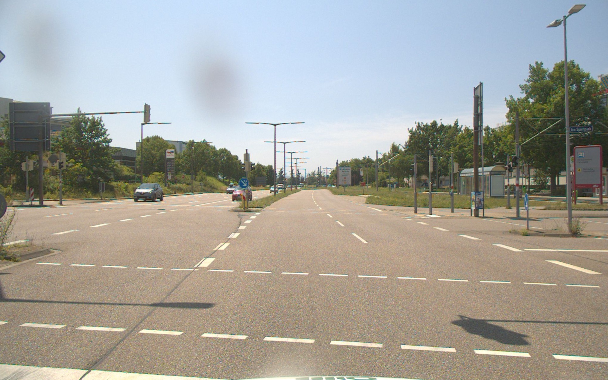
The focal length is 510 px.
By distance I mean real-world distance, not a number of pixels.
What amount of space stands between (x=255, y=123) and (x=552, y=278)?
56.8 m

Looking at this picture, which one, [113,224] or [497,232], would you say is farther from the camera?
[113,224]

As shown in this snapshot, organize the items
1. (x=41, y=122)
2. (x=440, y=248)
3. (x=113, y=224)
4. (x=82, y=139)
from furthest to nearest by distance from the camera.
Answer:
(x=82, y=139), (x=41, y=122), (x=113, y=224), (x=440, y=248)

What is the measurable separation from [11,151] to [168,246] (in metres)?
49.0

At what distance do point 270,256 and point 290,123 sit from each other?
53.5 metres

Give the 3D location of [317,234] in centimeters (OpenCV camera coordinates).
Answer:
(27, 146, 1643)

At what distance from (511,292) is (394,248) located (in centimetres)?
538

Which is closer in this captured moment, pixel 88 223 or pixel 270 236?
pixel 270 236

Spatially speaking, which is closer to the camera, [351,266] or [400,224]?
[351,266]

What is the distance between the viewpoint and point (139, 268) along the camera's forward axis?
9504mm

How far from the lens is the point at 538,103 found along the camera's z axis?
216 feet

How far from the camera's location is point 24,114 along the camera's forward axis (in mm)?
34352

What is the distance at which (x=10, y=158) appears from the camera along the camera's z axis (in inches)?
2006

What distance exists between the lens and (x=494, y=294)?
7383 mm

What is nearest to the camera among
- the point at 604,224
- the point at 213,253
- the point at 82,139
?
the point at 213,253

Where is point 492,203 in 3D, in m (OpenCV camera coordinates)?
(14.39, 1.20, 40.08)

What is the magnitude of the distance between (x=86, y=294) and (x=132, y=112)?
28992 mm

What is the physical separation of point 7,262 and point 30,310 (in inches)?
174

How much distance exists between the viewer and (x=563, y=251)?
12.6 meters

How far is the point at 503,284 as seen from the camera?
820 cm

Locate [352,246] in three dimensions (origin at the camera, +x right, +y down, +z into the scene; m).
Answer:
(1.12, 1.45, 13.17)

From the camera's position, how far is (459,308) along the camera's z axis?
261 inches

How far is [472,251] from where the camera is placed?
12487mm
